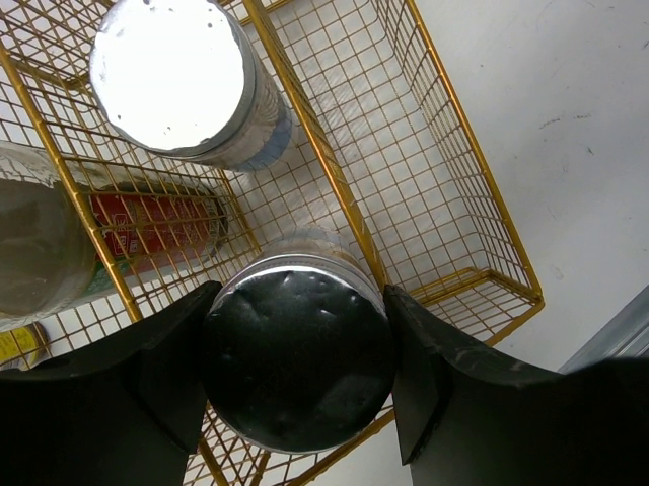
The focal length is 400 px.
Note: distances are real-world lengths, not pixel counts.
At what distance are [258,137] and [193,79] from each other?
4.2cm

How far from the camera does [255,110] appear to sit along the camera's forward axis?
0.15m

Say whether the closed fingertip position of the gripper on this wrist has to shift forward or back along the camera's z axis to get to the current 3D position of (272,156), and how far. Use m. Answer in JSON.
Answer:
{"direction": "forward", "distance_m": 0.074}

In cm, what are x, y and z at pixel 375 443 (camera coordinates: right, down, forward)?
(5.0, 16.9, 33.9)

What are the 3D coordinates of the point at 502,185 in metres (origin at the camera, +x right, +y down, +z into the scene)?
(0.144, -0.048, 0.308)

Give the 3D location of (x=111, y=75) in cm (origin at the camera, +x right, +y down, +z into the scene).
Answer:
(-7.3, -6.1, 14.0)

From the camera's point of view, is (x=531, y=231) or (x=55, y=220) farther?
(x=531, y=231)

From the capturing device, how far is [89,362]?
74 mm

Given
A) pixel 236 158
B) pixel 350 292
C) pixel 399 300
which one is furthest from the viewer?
pixel 236 158

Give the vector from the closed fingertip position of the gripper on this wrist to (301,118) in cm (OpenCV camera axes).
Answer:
(-0.1, -6.9, 1.4)

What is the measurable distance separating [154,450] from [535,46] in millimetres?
347

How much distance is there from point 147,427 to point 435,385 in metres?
0.06

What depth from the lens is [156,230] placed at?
0.18m

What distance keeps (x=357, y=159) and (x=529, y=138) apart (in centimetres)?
13.2

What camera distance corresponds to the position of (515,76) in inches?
11.70

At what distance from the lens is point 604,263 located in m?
0.31

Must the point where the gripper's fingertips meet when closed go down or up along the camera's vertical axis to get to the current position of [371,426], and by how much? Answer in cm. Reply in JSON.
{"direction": "down", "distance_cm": 5.5}

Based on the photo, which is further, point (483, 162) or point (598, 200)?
point (598, 200)

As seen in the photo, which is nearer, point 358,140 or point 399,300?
point 399,300

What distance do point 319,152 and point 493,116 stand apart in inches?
7.87

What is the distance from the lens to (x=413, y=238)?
12.43 inches

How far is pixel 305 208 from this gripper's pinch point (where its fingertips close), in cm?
18.0

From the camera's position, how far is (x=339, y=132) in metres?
0.31

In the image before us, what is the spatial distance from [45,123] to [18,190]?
2.4 cm

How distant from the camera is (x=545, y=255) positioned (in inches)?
12.17

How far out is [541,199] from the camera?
30.5 cm

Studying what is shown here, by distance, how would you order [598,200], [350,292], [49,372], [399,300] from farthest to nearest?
[598,200] → [399,300] → [350,292] → [49,372]
